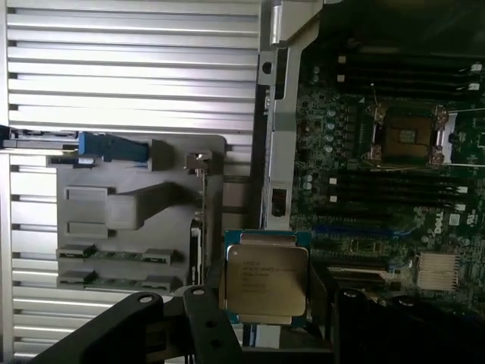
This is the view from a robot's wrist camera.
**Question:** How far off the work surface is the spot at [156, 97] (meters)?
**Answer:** 0.000 meters

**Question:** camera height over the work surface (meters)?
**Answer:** 0.377 meters

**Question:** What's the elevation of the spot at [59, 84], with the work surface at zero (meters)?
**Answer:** 0.000 meters

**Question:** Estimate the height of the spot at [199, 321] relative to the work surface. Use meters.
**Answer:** 0.293 meters

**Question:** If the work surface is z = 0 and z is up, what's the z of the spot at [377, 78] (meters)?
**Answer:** 0.015 meters

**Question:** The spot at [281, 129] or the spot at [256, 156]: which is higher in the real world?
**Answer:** the spot at [281, 129]

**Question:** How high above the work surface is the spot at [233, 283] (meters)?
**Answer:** 0.235 meters

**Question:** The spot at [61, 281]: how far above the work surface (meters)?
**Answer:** 0.028 meters

